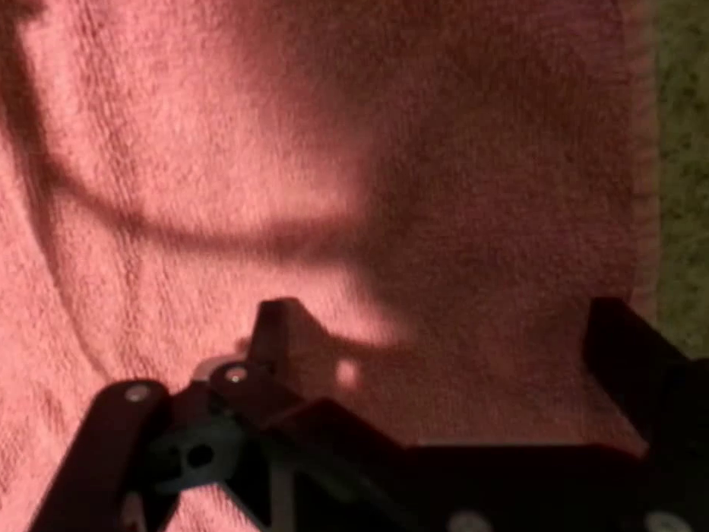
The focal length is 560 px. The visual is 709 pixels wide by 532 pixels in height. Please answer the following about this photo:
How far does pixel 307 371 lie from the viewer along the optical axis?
0.174 meters

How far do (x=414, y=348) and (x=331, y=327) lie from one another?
0.027 meters

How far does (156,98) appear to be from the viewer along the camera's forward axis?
0.503ft

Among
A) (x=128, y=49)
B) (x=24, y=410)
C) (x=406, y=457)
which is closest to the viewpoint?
(x=406, y=457)

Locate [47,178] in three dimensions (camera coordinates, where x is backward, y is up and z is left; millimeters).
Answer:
(-156, 25, 87)

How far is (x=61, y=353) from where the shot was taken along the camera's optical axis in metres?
0.169

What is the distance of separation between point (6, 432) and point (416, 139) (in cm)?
15.8

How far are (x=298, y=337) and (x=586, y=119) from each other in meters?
0.105

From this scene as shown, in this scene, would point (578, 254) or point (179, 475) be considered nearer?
point (179, 475)

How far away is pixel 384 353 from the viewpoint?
0.571 ft

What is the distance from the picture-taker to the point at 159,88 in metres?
0.153

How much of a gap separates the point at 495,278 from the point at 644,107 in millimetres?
63

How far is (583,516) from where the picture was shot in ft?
0.269

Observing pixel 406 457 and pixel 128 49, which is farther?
pixel 128 49

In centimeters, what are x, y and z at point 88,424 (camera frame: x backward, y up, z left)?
(-9.6, -2.8, 4.7)

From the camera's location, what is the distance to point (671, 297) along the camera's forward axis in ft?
0.570

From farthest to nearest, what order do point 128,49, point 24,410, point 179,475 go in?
point 24,410, point 128,49, point 179,475

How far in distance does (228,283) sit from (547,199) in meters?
0.097

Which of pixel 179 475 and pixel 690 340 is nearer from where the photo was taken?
pixel 179 475

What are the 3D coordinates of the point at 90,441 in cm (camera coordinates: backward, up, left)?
(-9.2, -2.9, 4.4)

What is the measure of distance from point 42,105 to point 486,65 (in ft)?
0.404

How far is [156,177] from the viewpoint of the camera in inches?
6.26

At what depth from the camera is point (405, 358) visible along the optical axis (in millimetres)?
175
